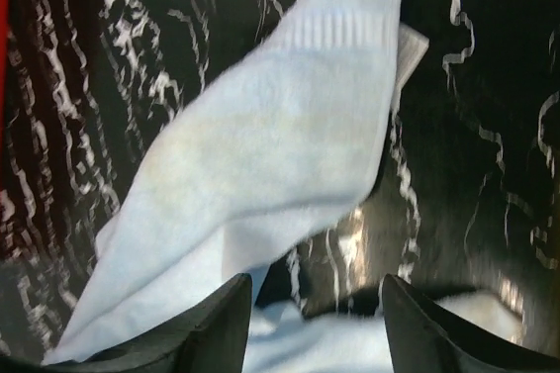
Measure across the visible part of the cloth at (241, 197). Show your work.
Actual span ≈ 12.2 cm
Edge pixels: (171, 123), (289, 248)
Span in the image = √((289 - 171)² + (248 - 123)²) = 172 px
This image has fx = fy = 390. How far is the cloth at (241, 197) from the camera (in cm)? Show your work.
Depth = focal length · actual span / span in the image = 390 · 12.2 / 172 = 27.7 cm
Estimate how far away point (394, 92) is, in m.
0.233
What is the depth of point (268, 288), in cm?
31.4
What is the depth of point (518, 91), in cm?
20.4
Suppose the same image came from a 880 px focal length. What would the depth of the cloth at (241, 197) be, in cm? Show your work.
Depth = focal length · actual span / span in the image = 880 · 12.2 / 172 = 62.4 cm
